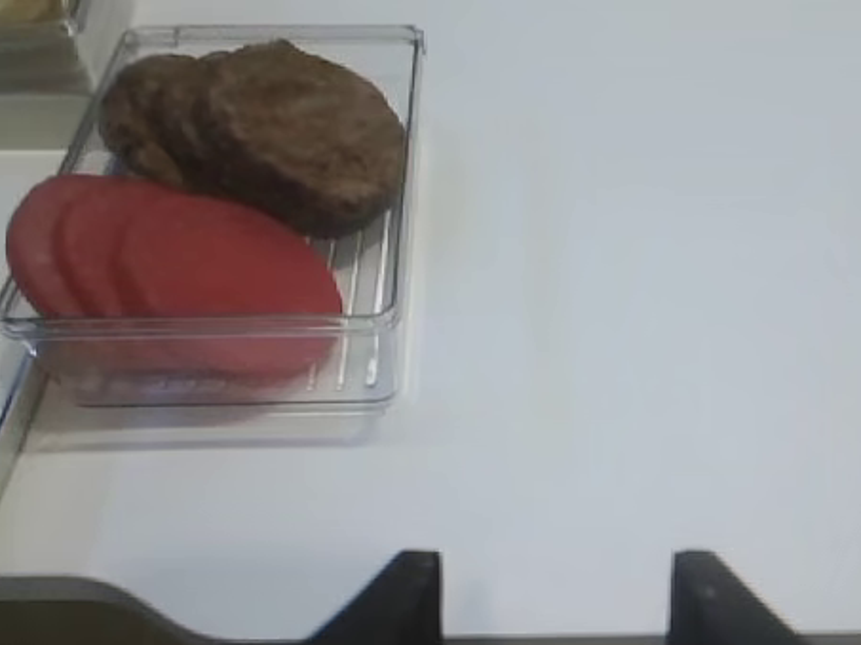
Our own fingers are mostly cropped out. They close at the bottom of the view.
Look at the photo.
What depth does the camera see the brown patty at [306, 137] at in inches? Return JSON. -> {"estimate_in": 14.9}
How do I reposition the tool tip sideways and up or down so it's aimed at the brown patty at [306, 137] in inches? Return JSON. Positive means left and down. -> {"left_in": 3.9, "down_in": -1.5}
